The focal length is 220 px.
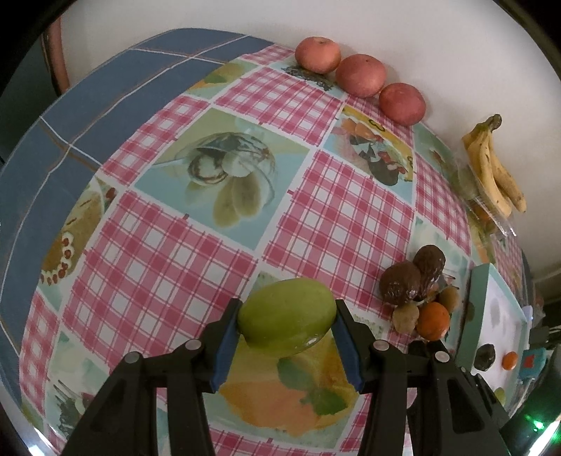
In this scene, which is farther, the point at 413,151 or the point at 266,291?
the point at 413,151

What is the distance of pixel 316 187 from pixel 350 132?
0.097 metres

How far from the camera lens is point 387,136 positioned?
0.233 meters

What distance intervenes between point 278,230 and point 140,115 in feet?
0.634

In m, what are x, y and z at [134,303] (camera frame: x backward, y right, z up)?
(-0.115, -0.099, -0.038)

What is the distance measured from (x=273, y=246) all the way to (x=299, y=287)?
58mm

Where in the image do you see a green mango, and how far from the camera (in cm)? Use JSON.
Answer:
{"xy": [286, 321], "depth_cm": 9.1}

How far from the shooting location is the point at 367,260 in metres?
0.169

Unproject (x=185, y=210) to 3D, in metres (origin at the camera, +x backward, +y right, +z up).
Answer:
(-0.143, -0.071, 0.026)

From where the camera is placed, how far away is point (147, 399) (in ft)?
0.162

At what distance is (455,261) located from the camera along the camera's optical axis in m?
0.201

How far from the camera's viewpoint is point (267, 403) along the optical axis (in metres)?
0.117

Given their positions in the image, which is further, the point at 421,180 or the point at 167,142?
the point at 421,180

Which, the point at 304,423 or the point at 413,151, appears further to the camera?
the point at 413,151

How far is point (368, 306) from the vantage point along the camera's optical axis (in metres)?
0.157

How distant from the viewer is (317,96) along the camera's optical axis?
22.1 centimetres

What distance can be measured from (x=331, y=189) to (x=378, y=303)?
0.104 m

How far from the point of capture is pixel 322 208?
6.76 inches
